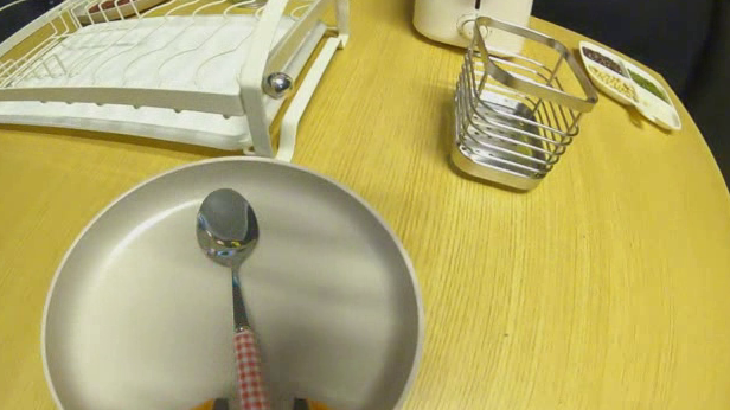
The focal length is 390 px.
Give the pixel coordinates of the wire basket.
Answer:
[514,103]

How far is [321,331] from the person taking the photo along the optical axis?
0.574 feet

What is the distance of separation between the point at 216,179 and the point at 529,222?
0.197m

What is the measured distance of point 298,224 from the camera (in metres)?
0.205

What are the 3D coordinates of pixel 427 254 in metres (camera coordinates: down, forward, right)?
(0.031, 0.220, 0.036)

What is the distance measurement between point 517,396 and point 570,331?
5.7cm

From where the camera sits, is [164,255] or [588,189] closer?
[164,255]

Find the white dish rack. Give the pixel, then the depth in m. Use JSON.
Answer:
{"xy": [157, 56], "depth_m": 0.340}

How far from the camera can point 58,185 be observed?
0.751ft

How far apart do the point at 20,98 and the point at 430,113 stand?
12.96 inches

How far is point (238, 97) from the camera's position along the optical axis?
18.2 centimetres

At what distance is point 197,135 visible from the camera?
0.775 feet

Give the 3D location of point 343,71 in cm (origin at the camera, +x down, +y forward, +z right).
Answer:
(-14.0, 33.8, -1.3)

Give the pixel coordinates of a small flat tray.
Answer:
(631,85)

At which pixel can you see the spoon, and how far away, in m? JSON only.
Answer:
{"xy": [230, 231], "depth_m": 0.186}

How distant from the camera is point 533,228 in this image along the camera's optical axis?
0.241 m

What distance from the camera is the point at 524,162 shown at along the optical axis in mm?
243

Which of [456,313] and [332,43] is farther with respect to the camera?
[332,43]

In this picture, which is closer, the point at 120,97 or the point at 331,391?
the point at 331,391

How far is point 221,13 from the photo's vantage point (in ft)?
1.362

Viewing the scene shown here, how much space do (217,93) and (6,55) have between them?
0.608 m

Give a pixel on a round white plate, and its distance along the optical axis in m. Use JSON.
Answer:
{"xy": [133, 334], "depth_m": 0.158}
